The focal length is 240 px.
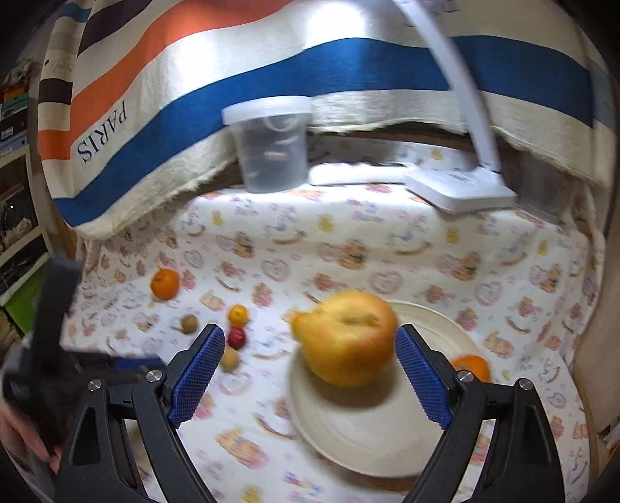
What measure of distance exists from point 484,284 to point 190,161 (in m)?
0.37

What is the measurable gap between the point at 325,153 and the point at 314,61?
136 millimetres

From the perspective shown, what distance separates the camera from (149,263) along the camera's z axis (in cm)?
34.9

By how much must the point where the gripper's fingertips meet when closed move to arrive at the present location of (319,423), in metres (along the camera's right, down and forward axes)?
(0.007, 0.097, 0.033)

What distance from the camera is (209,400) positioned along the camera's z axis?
0.19 meters

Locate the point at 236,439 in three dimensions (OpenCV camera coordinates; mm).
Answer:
(-63, 152, 153)

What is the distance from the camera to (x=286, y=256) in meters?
0.27

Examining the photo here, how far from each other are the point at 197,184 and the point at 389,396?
30.7 centimetres

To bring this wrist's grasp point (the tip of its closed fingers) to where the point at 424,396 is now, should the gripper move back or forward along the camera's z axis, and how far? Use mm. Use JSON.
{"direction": "back", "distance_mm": 56}

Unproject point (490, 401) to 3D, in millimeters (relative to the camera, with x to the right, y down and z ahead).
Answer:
(60, 47, 51)

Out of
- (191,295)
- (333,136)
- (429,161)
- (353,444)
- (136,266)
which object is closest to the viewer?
(353,444)

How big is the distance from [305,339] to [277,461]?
10.9 centimetres

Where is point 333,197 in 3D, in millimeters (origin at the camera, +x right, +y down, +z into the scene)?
(23, -63, 228)

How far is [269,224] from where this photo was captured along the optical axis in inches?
9.91

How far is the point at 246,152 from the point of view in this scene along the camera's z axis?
234mm

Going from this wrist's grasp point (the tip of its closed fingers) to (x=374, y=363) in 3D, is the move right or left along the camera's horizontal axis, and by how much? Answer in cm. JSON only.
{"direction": "right", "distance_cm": 4.5}

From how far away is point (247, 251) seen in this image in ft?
0.92

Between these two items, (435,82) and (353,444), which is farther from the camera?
(435,82)

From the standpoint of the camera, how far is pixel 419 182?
208 millimetres

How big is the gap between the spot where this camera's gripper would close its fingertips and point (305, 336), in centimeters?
5.8

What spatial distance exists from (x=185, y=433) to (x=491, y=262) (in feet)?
1.15

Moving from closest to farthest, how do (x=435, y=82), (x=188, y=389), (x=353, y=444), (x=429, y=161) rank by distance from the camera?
(x=188, y=389)
(x=353, y=444)
(x=435, y=82)
(x=429, y=161)

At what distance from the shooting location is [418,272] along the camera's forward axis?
0.776 feet

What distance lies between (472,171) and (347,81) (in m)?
0.20

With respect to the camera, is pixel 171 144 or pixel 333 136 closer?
pixel 171 144

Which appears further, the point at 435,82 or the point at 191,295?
the point at 191,295

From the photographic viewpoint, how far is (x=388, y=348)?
0.16 m
